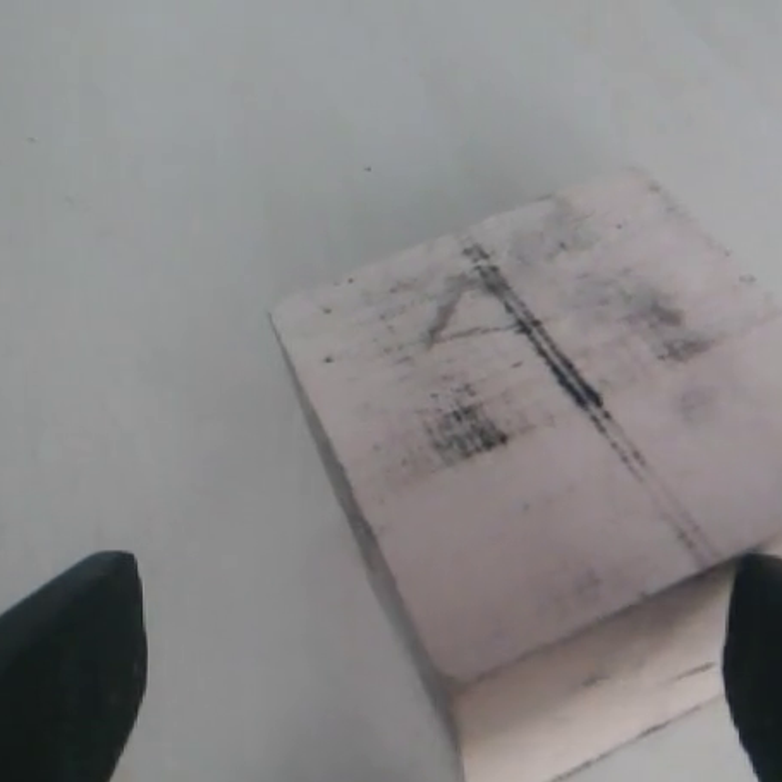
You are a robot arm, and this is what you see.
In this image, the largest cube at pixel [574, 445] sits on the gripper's right.
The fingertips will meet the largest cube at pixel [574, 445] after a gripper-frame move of 1.9 cm right, 2.2 cm up and 1.1 cm forward.
